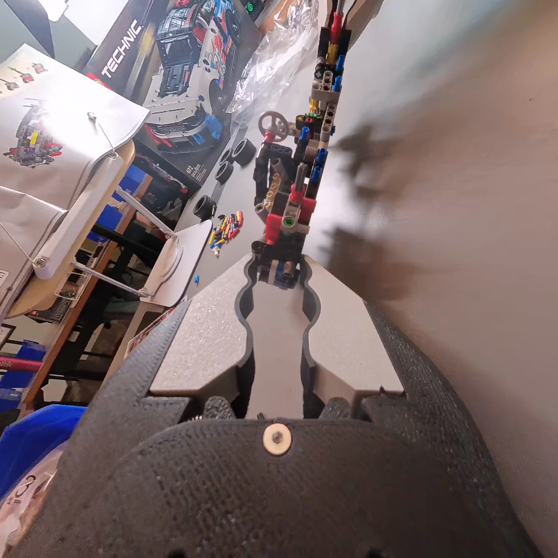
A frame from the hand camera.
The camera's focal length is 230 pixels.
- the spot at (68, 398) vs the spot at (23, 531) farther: The spot at (68, 398).
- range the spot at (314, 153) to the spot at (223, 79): 545 mm.
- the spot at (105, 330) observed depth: 2098 mm.
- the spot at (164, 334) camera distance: 80 mm.
